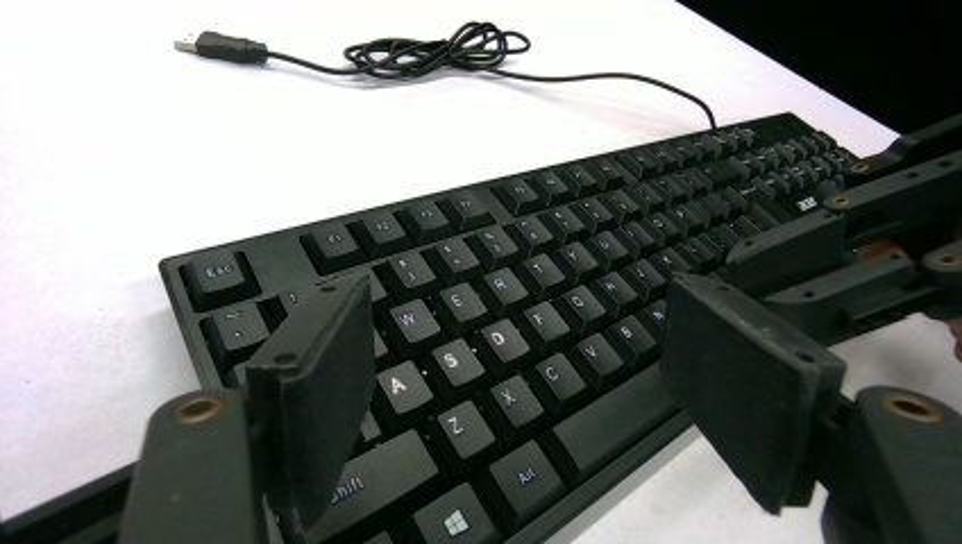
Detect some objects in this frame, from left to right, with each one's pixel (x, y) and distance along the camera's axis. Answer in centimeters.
- black USB cable: [475, 46]; 33.3 cm
- black computer keyboard: [520, 318]; 17.4 cm

